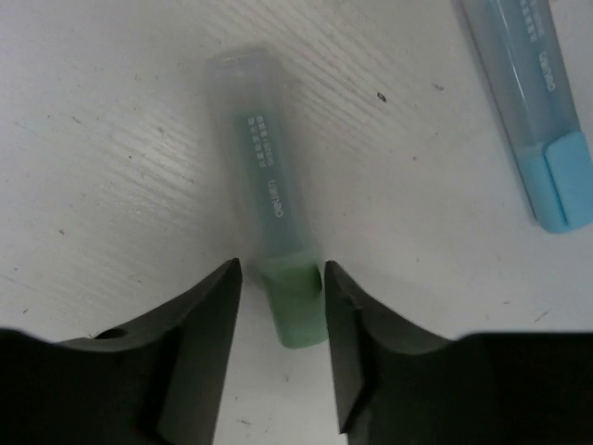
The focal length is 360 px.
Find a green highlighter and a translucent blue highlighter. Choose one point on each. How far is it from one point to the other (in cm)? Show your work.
Green highlighter: at (244, 87), depth ≈ 12.8 cm
Translucent blue highlighter: at (513, 31), depth ≈ 12.1 cm
Gap in the image plane ≈ 9.3 cm
Depth gap = 12.8 - 12.1 = 0.7 cm
Distance = √(gap in the image plane² + depth gap²) = √(9.3² + 0.7²) = 9.3 cm
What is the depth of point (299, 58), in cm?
12.7
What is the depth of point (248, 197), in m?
0.141
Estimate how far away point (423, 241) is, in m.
0.161
